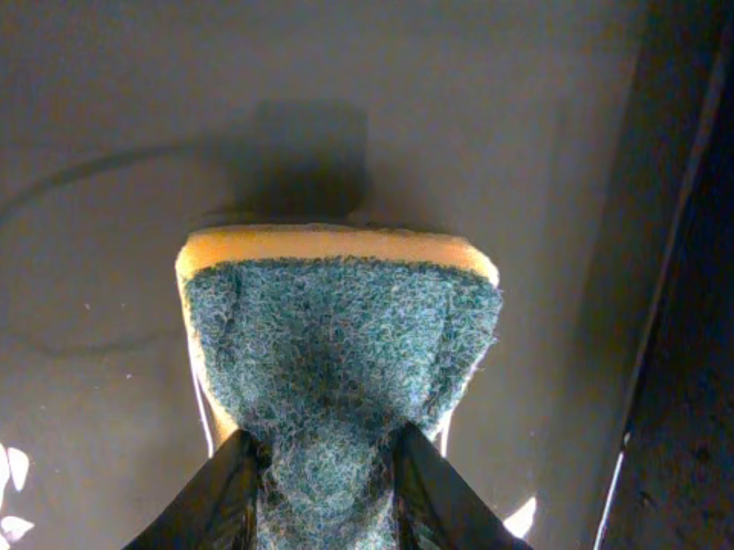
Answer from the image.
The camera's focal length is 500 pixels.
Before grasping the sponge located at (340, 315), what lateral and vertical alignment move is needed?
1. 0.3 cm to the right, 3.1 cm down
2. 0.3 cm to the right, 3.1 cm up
2
